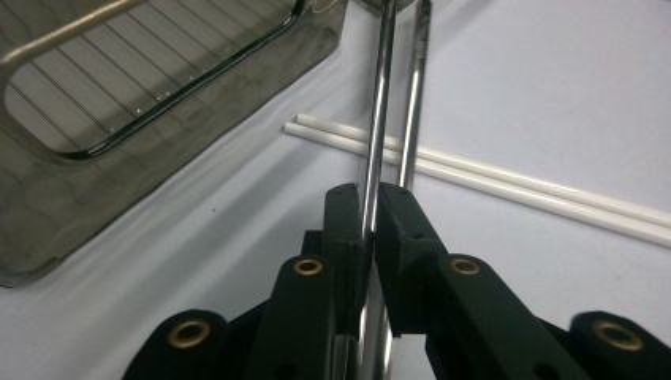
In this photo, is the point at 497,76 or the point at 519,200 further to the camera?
the point at 497,76

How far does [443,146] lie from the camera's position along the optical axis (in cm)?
14.2

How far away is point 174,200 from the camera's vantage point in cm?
11.6

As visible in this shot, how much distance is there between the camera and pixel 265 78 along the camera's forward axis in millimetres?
124

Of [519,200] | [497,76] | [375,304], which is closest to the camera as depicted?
[375,304]

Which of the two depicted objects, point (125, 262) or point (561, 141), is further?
point (561, 141)

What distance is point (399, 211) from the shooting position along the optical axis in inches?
3.34

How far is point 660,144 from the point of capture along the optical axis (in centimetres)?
15.9

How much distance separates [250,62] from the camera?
0.11 metres

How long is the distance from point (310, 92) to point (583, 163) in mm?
122

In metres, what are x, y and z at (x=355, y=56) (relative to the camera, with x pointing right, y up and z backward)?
(0.009, 0.062, -0.158)

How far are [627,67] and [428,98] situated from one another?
12.0 cm

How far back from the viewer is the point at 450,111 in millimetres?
151

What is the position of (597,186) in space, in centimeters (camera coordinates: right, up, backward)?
(11.0, 0.2, -14.4)

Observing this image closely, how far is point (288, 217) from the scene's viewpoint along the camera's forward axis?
120 millimetres

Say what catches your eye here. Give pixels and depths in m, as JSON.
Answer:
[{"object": "metal chopsticks", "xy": [380, 119], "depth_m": 0.141}]

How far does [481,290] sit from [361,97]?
10.5 cm

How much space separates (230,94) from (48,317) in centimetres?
8.4
